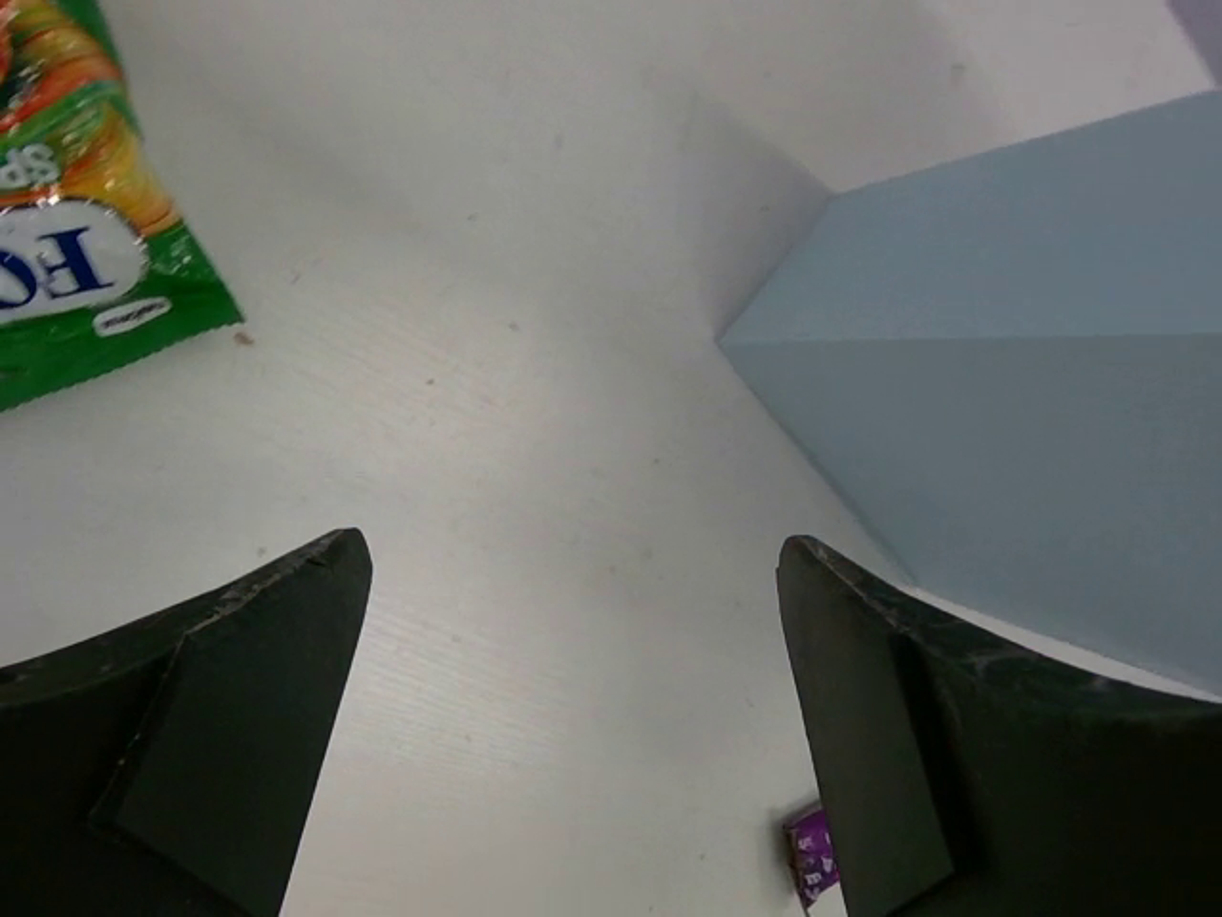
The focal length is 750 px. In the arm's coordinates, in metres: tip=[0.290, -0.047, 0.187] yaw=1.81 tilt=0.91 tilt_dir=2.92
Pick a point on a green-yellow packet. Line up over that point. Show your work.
Green-yellow packet: at (75, 213)
Where the gripper would land: (372, 471)
Gap right in the image ≈ -0.093 m
Gap up in the image ≈ 0.087 m
Image right, in the arm's axes = (cos(yaw), sin(yaw)) = (cos(1.81), sin(1.81)) = (-0.237, 0.972)
Image up, in the arm's axes = (-sin(yaw), cos(yaw)) = (-0.972, -0.237)
Move = gap right × image right + gap up × image up = -0.093 × (-0.237, 0.972) + 0.087 × (-0.972, -0.237) = (-0.063, -0.111) m
Target = tip + move = (0.290, -0.047) + (-0.063, -0.111) = (0.227, -0.158) m
Length of the move = √((-0.063)² + (-0.111)²) = 0.128 m
Lined up before moving (within 0.02 m)? 0.128 ≥ 0.02, so no
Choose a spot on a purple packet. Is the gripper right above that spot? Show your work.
Purple packet: at (810, 856)
Where the gripper would land: (372, 471)
Gap right in the image ≈ 0.228 m
Gap up in the image ≈ -0.227 m
Image right, in the arm's axes = (cos(yaw), sin(yaw)) = (cos(1.81), sin(1.81)) = (-0.237, 0.972)
Image up, in the arm's axes = (-sin(yaw), cos(yaw)) = (-0.972, -0.237)
Move = gap right × image right + gap up × image up = 0.228 × (-0.237, 0.972) + (-0.227) × (-0.972, -0.237) = (0.167, 0.275) m
Target = tip + move = (0.290, -0.047) + (0.167, 0.275) = (0.457, 0.228) m
Length of the move = √(0.167² + 0.275²) = 0.322 m
Lined up (within 0.02 m)? 0.322 ≥ 0.02, so no
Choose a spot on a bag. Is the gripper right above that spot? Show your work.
Bag: at (86, 258)
Where the gripper would land: (372, 471)
Gap right in the image ≈ -0.091 m
Gap up in the image ≈ 0.073 m
Image right, in the arm's axes = (cos(yaw), sin(yaw)) = (cos(1.81), sin(1.81)) = (-0.237, 0.972)
Image up, in the arm's axes = (-sin(yaw), cos(yaw)) = (-0.972, -0.237)
Move = gap right × image right + gap up × image up = -0.091 × (-0.237, 0.972) + 0.073 × (-0.972, -0.237) = (-0.049, -0.106) m
Target = tip + move = (0.290, -0.047) + (-0.049, -0.106) = (0.241, -0.153) m
Length of the move = √((-0.049)² + (-0.106)²) = 0.117 m
Lined up (within 0.02 m)? 0.117 ≥ 0.02, so no
